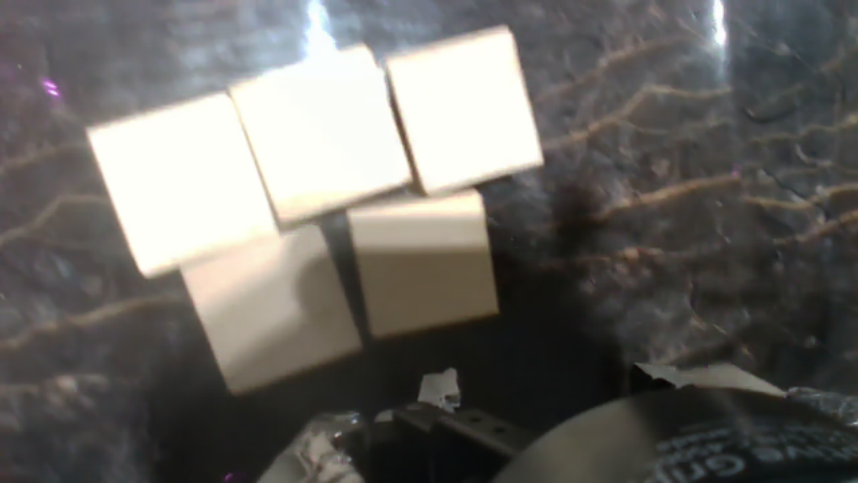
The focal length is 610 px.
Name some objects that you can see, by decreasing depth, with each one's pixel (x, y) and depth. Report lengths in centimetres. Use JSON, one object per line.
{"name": "light wooden block", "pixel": [424, 263], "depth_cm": 22.6}
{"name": "light wooden block", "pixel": [465, 112], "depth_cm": 22.0}
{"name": "light wooden block", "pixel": [270, 310], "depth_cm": 21.7}
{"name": "light wooden block", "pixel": [323, 136], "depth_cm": 21.3}
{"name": "light wooden block", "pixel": [182, 181], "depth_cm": 20.8}

